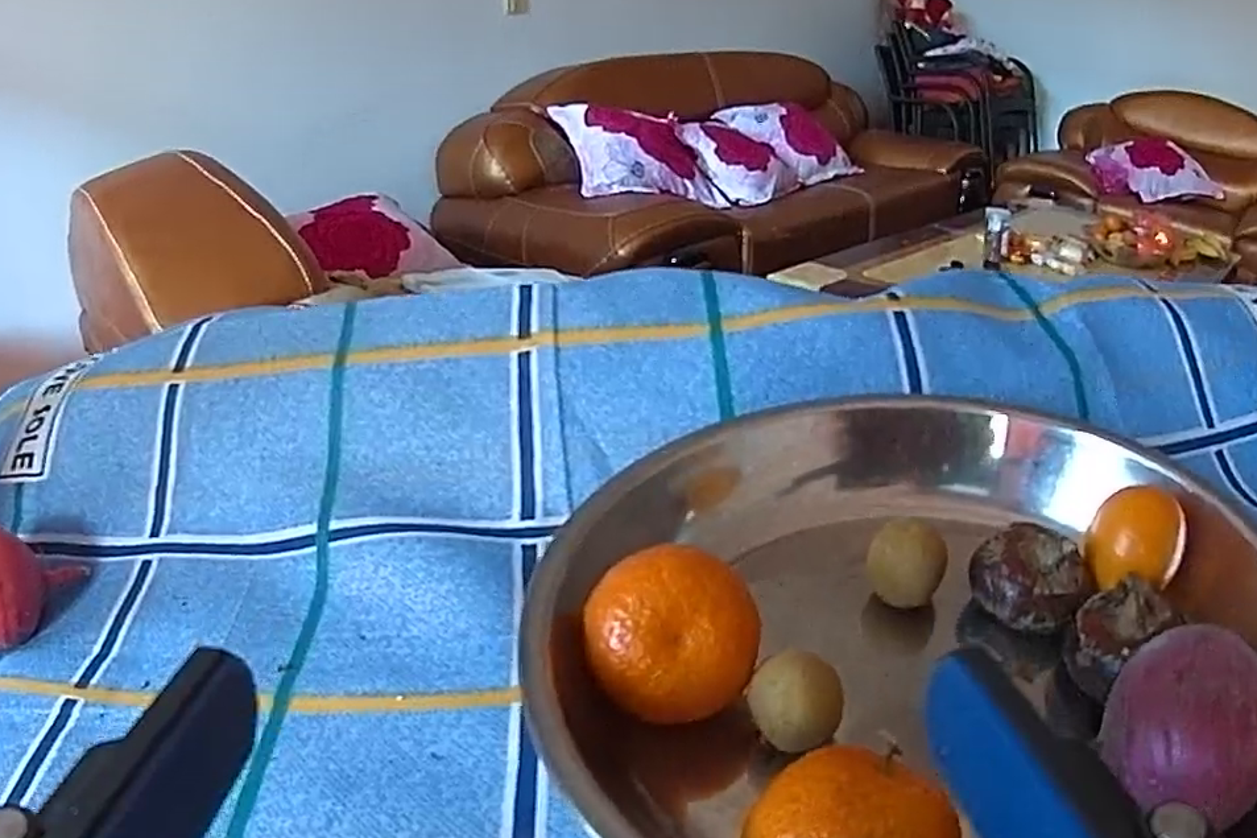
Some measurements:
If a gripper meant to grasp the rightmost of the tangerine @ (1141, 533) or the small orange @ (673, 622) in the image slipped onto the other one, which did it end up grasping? the small orange
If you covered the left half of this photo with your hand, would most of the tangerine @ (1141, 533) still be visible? yes
